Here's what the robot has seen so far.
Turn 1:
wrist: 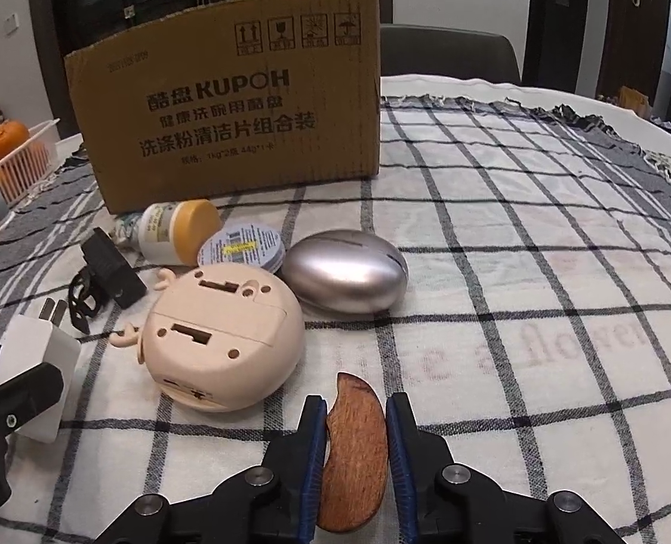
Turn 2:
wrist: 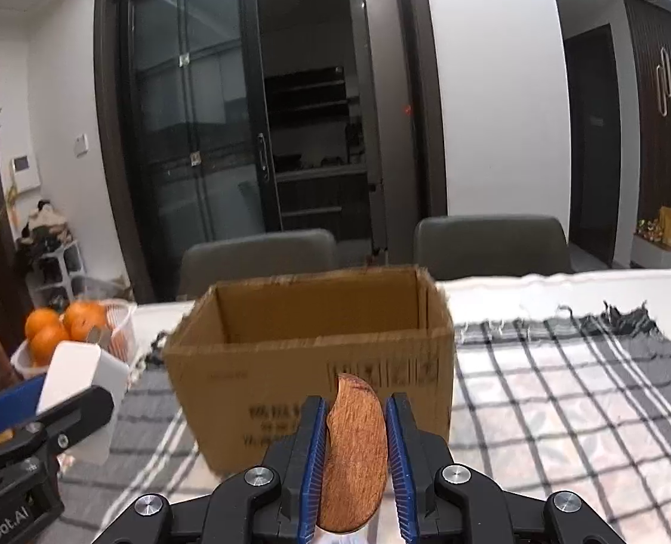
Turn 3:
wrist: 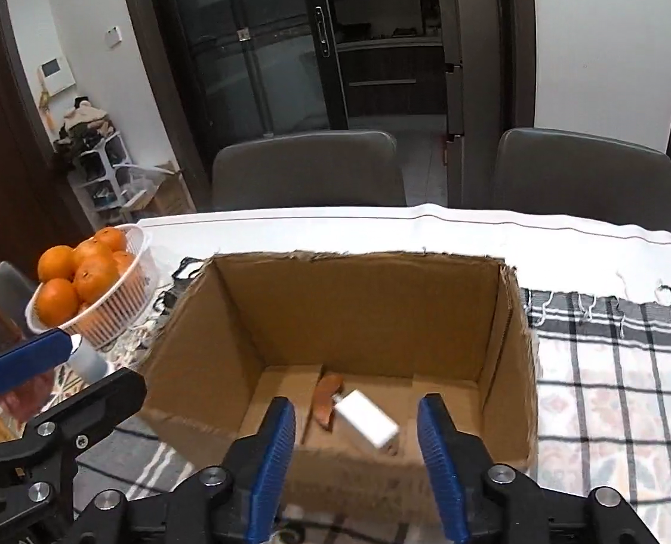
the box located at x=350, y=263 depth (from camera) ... 0.262 m
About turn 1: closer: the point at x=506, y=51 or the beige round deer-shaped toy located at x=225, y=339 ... the beige round deer-shaped toy located at x=225, y=339
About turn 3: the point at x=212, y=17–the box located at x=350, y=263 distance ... 1.542 m
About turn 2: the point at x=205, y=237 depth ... 1.721 m
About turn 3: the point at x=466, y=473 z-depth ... 0.077 m
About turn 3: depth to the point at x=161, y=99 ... 1.426 m
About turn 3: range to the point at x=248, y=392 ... 0.337 m
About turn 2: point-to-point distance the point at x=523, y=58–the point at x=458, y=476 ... 1.658 m
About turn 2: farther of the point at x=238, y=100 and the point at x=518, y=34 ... the point at x=238, y=100
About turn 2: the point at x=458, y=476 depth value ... 0.068 m
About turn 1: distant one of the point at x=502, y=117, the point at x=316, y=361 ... the point at x=502, y=117
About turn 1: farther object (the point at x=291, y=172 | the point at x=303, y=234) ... the point at x=291, y=172
